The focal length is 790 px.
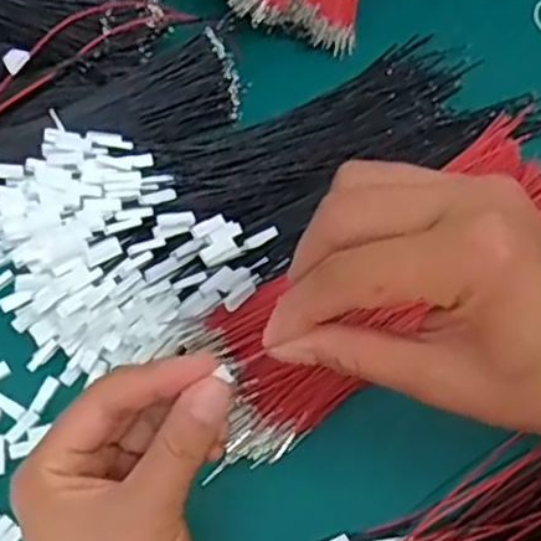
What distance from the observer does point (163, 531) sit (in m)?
0.268

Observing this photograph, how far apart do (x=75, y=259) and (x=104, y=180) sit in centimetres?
4.9

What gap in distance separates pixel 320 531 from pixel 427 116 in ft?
0.813

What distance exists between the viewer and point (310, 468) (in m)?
0.387

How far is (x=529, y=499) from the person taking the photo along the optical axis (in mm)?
367

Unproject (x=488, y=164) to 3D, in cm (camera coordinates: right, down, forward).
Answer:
(12.4, -6.0, 46.1)

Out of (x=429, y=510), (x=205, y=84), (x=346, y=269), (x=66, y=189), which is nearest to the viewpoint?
(x=346, y=269)

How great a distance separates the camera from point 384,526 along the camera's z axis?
374mm

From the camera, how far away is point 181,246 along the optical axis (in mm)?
420

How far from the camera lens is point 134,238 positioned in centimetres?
40.9

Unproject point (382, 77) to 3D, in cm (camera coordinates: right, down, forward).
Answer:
(6.7, -11.5, 48.1)

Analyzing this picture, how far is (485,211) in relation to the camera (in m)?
0.237

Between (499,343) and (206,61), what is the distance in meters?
0.282

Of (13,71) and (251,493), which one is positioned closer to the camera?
(251,493)

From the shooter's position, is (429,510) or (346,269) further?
(429,510)

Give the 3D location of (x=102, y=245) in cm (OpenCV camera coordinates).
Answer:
(-8.6, -1.3, 40.3)

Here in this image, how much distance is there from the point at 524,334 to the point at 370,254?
0.168 ft

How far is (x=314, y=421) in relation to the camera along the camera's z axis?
1.285ft

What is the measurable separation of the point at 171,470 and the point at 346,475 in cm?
13.6

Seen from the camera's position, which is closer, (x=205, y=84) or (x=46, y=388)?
(x=46, y=388)

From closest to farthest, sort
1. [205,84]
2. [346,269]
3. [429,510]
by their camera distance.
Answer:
1. [346,269]
2. [429,510]
3. [205,84]

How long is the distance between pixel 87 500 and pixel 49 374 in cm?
14.6

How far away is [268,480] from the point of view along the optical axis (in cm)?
38.4
